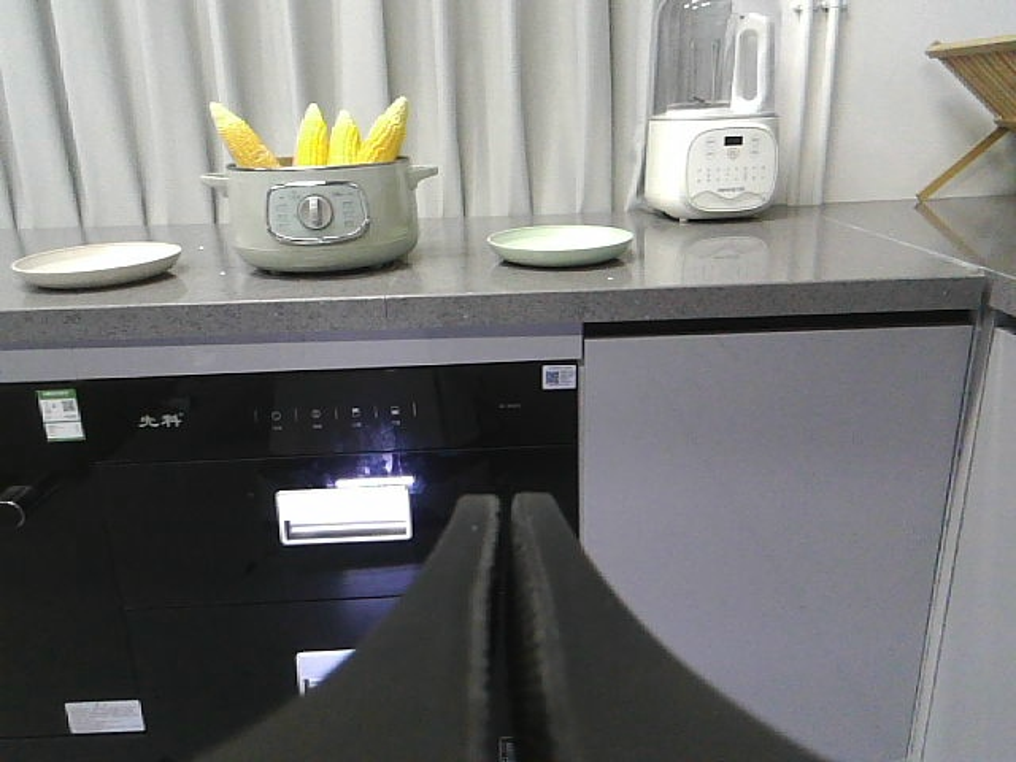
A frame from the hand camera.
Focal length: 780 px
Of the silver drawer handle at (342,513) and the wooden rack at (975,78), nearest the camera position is the silver drawer handle.
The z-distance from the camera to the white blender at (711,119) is 125 cm.
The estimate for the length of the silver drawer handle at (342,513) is 16 cm.
